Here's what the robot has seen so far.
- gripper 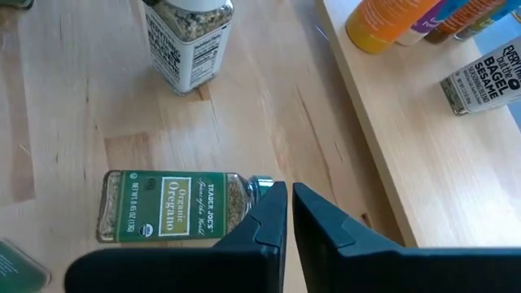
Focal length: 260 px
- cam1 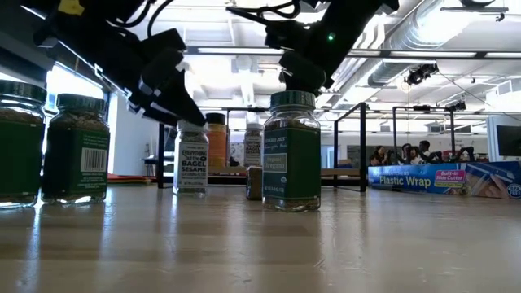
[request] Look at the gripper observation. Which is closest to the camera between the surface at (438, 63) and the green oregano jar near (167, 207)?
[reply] The green oregano jar near (167, 207) is nearer.
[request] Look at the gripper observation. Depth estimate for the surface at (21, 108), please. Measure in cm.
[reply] Roughly 18.5 cm.
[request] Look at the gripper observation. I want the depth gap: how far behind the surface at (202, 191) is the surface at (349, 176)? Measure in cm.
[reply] by 9.0 cm
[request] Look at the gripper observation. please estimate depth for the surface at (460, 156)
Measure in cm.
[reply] Approximately 24.8 cm.
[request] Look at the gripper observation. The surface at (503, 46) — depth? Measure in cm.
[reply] Approximately 21.7 cm.
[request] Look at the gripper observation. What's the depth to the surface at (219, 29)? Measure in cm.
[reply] That's 16.3 cm.
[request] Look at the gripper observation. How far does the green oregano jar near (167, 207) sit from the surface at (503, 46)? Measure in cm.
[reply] I get 29.0 cm.
